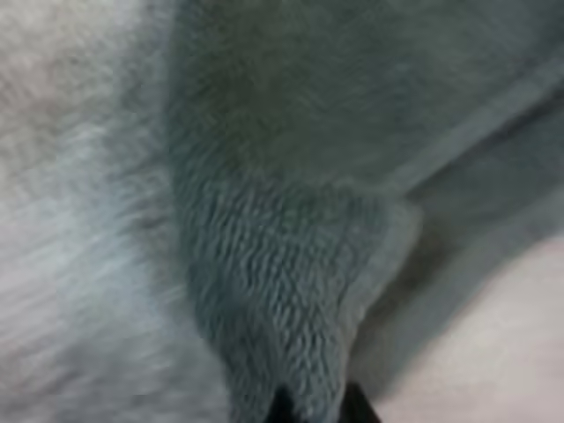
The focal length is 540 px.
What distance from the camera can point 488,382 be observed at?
0.187 metres

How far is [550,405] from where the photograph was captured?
8.21 inches

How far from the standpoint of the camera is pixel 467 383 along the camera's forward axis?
0.182 meters
